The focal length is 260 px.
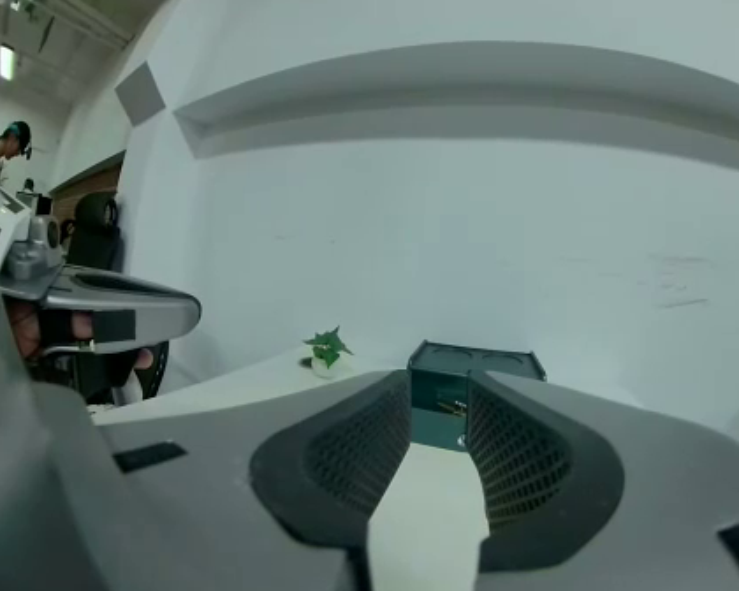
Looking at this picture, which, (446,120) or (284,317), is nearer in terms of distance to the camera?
(446,120)

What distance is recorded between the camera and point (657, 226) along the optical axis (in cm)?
36.7

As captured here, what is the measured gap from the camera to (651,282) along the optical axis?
391 mm

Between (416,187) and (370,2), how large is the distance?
546mm

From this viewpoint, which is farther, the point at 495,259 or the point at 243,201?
the point at 243,201

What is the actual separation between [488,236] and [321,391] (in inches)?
21.95

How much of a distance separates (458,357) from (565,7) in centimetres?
83.5

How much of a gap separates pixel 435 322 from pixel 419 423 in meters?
0.292

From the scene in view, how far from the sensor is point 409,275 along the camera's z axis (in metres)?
0.637

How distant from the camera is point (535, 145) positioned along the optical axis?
47.3 centimetres

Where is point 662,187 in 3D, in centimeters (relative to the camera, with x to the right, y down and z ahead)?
(67.9, -22.5, 34.5)

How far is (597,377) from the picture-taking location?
0.468 meters

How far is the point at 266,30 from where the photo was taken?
0.615m

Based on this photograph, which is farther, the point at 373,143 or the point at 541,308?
the point at 373,143

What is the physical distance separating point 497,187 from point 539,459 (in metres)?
0.603

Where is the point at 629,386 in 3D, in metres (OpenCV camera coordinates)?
(0.578, 0.252, 0.435)

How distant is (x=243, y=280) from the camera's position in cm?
88.3

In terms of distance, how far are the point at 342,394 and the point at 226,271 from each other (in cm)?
97.0

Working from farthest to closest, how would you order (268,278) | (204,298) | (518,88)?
(204,298)
(268,278)
(518,88)

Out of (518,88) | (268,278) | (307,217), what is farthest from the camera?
(268,278)

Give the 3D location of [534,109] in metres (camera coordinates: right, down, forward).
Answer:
(0.391, -0.453, 0.460)

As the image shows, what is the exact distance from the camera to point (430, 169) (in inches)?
23.29

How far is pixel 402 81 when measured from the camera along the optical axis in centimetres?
56.3
